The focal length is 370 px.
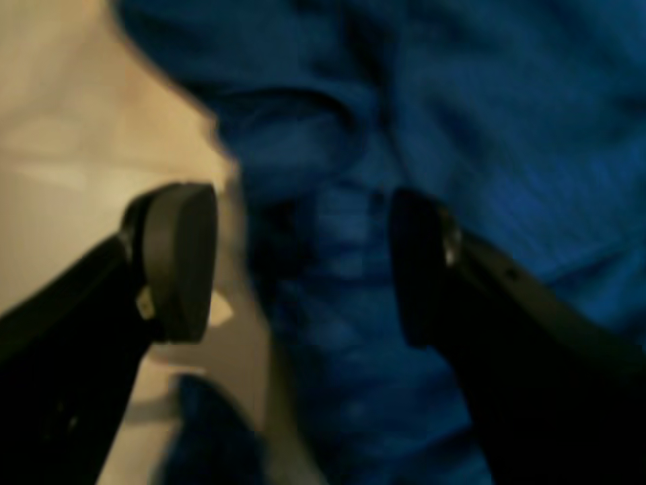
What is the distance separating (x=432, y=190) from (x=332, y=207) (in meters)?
0.039

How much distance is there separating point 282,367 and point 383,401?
46mm

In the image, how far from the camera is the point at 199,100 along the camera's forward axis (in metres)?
0.156

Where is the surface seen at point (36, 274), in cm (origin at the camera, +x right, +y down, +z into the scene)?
(-14.9, 1.7, 18.1)

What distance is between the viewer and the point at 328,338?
15.5 centimetres

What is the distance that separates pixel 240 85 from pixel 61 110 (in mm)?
93

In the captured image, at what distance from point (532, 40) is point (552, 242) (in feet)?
0.240

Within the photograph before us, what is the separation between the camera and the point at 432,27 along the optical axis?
0.140m

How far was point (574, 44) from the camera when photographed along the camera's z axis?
0.440 feet

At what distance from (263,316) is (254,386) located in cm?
3.5

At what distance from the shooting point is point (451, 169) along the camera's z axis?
14.5cm

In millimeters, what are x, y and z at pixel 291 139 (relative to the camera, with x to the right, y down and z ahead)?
(-13, -42, 149)

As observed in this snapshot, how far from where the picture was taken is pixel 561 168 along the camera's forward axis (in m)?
0.137

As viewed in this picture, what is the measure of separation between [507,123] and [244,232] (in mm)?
111

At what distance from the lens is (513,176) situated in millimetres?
140

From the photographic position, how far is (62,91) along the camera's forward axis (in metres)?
0.167

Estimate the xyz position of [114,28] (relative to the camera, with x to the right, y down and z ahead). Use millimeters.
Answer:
(-94, -96, 159)

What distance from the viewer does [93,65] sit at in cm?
16.3
